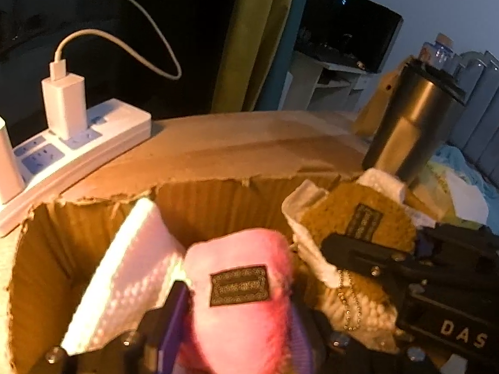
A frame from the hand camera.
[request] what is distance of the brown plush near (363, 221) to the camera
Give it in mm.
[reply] Roughly 136 mm.
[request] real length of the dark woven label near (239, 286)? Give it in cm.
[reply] Looks like 2.3 cm.
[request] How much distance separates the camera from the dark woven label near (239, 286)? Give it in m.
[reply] Maybe 0.102 m.
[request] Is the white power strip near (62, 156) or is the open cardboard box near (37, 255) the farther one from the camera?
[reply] Probably the white power strip.
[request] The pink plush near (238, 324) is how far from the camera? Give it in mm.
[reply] 96 mm.
